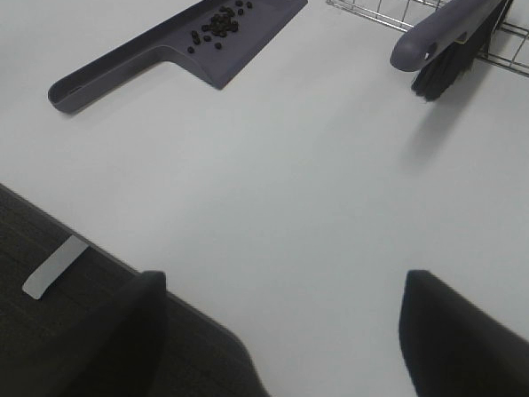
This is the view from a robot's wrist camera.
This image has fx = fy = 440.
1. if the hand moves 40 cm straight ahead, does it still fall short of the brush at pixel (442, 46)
no
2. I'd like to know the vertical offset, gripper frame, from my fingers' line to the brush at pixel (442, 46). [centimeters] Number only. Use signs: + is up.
+4.8
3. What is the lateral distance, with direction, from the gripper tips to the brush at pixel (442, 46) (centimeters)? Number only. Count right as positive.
+14.0
